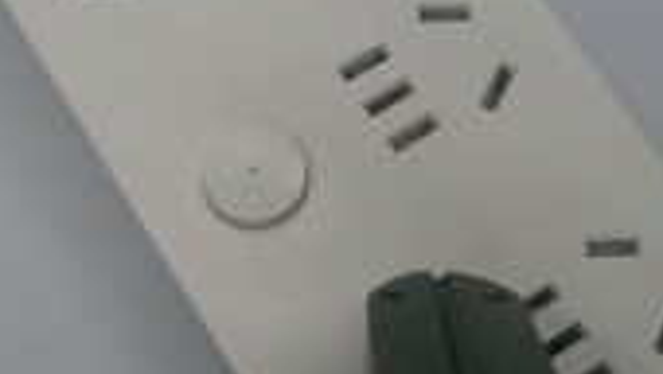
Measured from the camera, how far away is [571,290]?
0.373ft

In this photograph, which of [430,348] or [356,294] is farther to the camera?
[356,294]

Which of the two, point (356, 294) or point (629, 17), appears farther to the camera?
point (629, 17)

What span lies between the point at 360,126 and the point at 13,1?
52mm

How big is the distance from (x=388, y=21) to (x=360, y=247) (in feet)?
0.11

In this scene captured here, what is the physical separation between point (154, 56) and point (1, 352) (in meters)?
0.06

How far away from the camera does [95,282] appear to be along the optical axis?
0.474ft

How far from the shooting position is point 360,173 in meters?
0.12

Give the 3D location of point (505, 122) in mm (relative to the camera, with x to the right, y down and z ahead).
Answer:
(24, -9, 121)

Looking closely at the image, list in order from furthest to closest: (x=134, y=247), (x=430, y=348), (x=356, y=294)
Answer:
(x=134, y=247) → (x=356, y=294) → (x=430, y=348)

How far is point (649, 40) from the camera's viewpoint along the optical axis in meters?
0.16

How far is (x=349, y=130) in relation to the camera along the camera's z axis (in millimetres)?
119

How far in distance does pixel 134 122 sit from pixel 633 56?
0.10 m

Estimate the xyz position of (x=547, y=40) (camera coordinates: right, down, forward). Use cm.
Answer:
(3.1, -2.1, 12.6)

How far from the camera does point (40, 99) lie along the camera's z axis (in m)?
0.15

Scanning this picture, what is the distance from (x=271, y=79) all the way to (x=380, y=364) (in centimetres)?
5.4

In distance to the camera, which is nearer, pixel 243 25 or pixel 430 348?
pixel 430 348

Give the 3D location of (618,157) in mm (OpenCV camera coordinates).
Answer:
(41, -4, 121)

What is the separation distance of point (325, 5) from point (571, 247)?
0.05 m

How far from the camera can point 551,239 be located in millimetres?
116

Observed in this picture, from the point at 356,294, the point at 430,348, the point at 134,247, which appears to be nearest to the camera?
the point at 430,348

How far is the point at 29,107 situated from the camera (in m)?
0.15

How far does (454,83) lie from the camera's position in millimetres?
122
